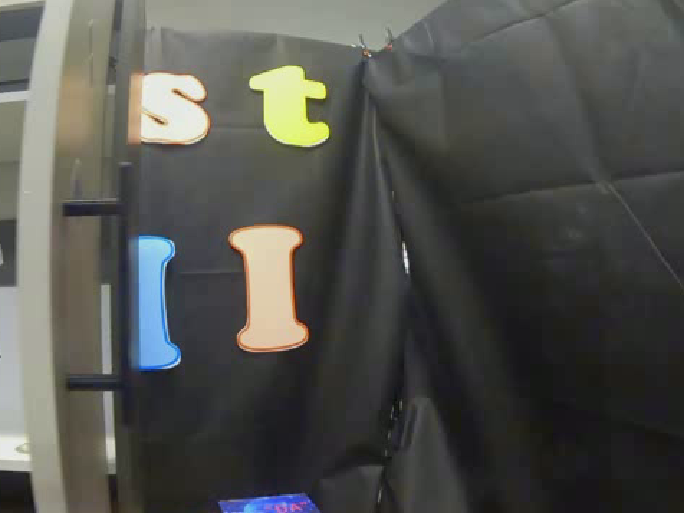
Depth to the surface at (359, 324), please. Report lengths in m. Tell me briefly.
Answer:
Somewhere near 1.135 m.
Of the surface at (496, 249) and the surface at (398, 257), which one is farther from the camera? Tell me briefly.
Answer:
Probably the surface at (398, 257).
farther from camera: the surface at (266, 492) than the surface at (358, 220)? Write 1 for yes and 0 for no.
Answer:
0
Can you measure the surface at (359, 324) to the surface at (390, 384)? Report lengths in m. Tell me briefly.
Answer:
roughly 0.185 m
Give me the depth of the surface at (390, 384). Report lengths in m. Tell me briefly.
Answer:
1.109 m from the camera.
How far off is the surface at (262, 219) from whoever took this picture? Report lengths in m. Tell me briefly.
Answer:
Somewhere near 1.084 m.
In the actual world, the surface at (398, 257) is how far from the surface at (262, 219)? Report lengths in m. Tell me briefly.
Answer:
About 0.363 m, straight-line.
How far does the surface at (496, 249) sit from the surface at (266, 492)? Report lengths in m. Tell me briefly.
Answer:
About 0.820 m.
